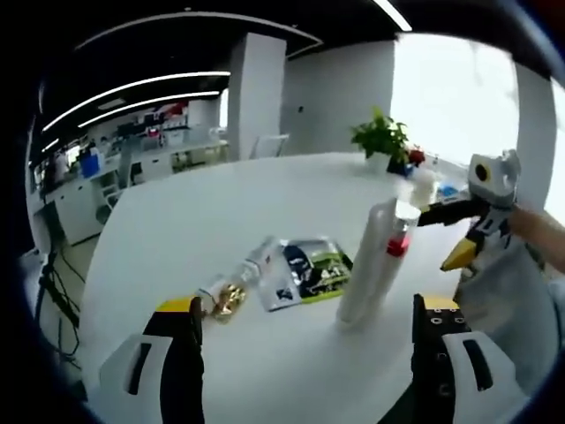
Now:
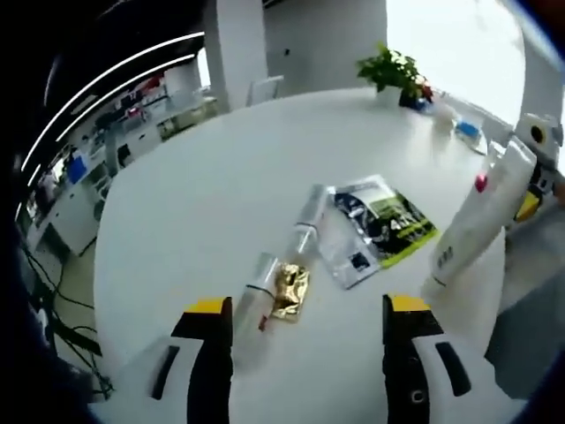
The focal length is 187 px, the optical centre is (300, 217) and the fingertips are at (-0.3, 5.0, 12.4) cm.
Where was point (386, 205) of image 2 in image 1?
[324, 258]
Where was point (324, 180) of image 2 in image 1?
[283, 233]
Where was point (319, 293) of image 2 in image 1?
[248, 309]
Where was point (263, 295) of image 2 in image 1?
[209, 299]
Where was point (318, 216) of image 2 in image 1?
[263, 258]
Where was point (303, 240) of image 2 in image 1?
[246, 272]
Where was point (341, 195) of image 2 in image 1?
[290, 247]
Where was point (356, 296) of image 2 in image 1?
[274, 317]
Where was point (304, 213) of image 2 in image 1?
[253, 253]
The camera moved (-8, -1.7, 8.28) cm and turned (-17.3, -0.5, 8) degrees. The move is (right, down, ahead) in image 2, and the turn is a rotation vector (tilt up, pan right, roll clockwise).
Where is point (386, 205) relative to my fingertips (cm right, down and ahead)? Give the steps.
Same point in image 1: (324, 258)
Lens distortion: too large to triangulate
Estimated depth ≈ 26.8 cm
Right of the camera ≈ 13.2 cm
Down from the camera ≈ -1.9 cm
Offset = (right, down, depth) − fingertips = (13.2, -1.9, 26.8) − (-0.3, 5.0, 12.4) = (13.5, -6.9, 14.4) cm
Between the fingers? no
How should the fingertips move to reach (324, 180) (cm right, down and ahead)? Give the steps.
Same point in image 1: (283, 233)
Lens distortion: small
Without the rotation = (283, 233) rotated by (17.3, 0.5, -8) degrees = (283, 178)
Shift in x = 283 − 324 = -41 px
Pixels from centre = 283 − 300 = -17 px
Depth = (focal length × move right − pixels from centre × move ahead) / shift = (187 × (-8) − (-17) × 8.28) / (-41) = (-1496 − (-140.76)) / (-41) = -1355.24 / (-41) = 33.1 cm
Right of the camera = (x − centre x) × depth / focal length = (324 − 300) × 33.1 / 187 = 4.2 cm
Down from the camera = (y − centre y) × depth / focal length = (180 − 217) × 33.1 / 187 = -6.5 cm
Offset = (right, down, depth) − fingertips = (4.2, -6.5, 33.1) − (-0.3, 5.0, 12.4) = (4.5, -11.5, 20.7) cm
Between the fingers? no
